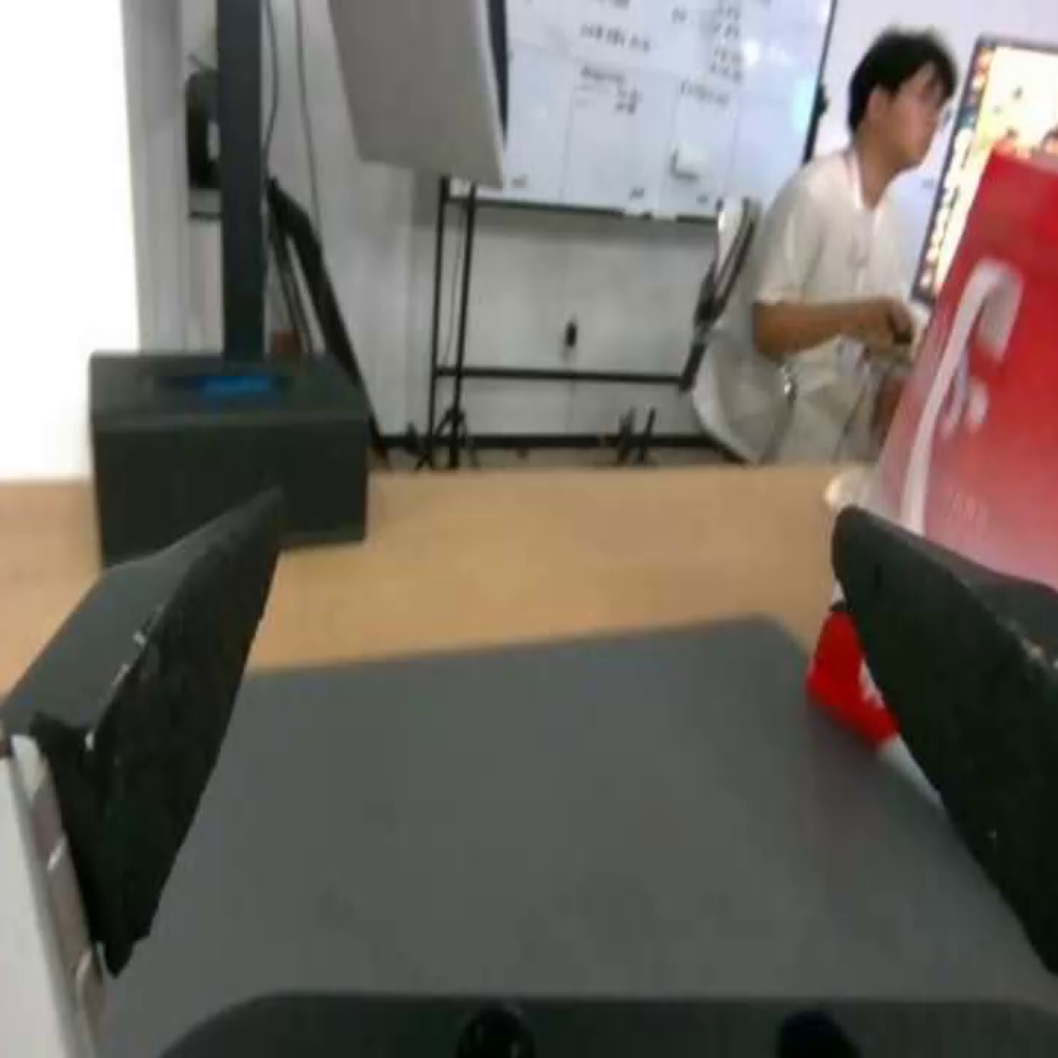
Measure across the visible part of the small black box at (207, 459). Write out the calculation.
True size ≈ 19.3 cm
Opposite edges: (93, 459), (366, 459)
Size in pixels = 366 - 93 = 273 px
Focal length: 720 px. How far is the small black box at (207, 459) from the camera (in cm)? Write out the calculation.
Distance from the camera = focal length × true size / size in pixels = 720 × 19.3 / 273 = 50.9 cm
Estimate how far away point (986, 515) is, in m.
0.354
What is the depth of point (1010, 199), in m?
0.335
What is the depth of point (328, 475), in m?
0.568
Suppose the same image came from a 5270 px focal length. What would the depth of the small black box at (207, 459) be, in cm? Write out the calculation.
Distance from the camera = focal length × true size / size in pixels = 5270 × 19.3 / 273 = 372.6 cm
